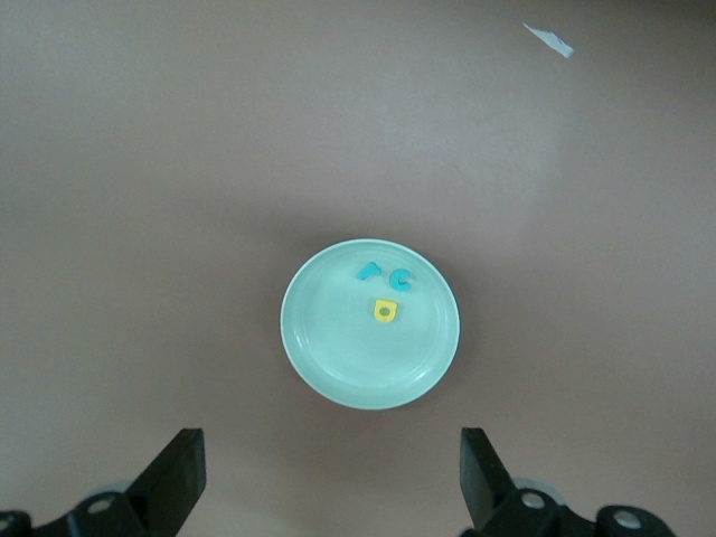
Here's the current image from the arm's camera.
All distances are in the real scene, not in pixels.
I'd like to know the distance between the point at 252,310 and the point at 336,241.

132 mm

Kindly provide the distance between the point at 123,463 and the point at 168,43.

531 mm

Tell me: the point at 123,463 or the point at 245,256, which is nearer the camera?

The point at 245,256

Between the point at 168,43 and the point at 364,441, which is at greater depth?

The point at 364,441

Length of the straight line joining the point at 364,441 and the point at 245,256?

269 mm

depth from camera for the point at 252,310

515 mm

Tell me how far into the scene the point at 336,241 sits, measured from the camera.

488 mm

